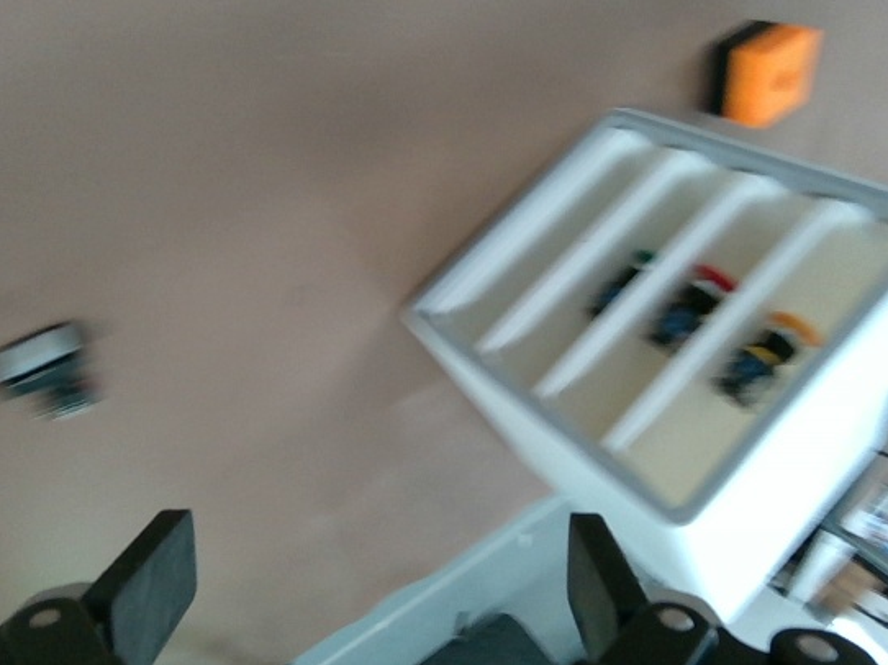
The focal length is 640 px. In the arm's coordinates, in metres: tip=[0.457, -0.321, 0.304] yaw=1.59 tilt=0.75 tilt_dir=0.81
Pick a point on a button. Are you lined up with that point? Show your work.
Button: pixel (764, 354)
Going straight down, the gripper lands at: (113, 176)
Gap right in the image ~ 0.381 m
Gap up in the image ~ -0.157 m
Image right, in the arm's axes = (cos(yaw), sin(yaw)) = (cos(1.59), sin(1.59)) = (-0.019, 1.000)
Image up, in the arm's axes = (-sin(yaw), cos(yaw)) = (-1.000, -0.019)
Move = gap right * image right + gap up * image up = 0.381 * (-0.019, 1.000) + (-0.157) * (-1.000, -0.019) = (0.150, 0.384) m
New position = tip + move = (0.457, -0.321) + (0.150, 0.384) = (0.607, 0.063) m
Distance to move = sqrt(0.150**2 + 0.384**2) = 0.412 m
Lined up (within 0.02 m)? 0.412 >= 0.02, so no
